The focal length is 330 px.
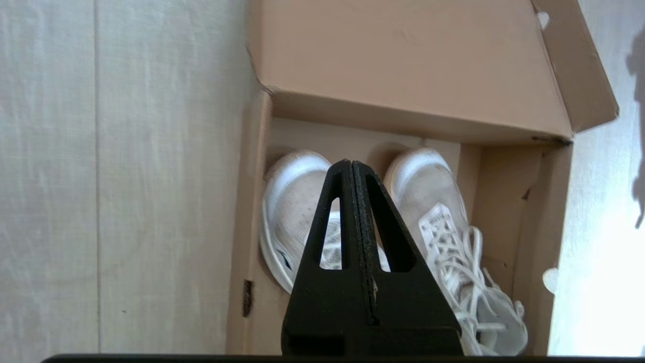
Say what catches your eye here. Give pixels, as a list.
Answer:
- box [509,201]
- shoes [295,201]

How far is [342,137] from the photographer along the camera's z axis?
0.31m
